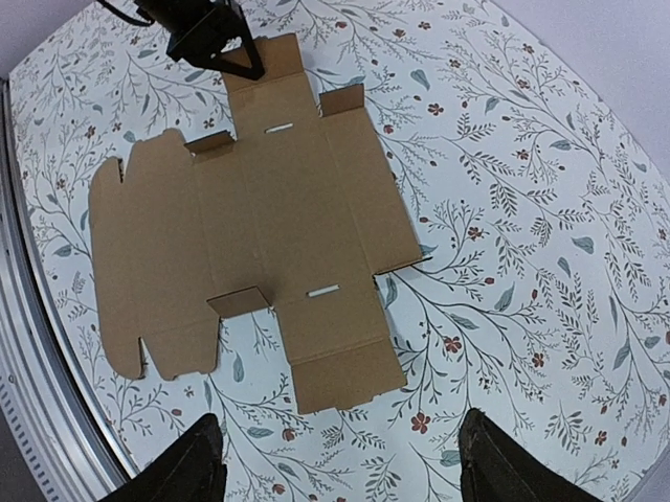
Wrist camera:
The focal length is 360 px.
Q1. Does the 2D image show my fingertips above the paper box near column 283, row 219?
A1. no

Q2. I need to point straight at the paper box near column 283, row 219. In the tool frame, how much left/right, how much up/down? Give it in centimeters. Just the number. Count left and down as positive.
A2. 5.0, 2.6

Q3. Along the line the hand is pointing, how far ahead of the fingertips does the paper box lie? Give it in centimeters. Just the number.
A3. 25.1

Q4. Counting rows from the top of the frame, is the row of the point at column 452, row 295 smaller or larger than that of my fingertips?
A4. smaller

